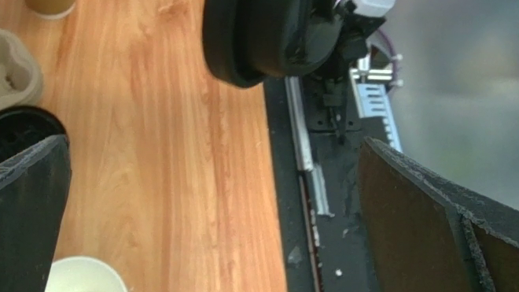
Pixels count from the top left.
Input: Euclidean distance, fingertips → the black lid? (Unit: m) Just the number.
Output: 0.417
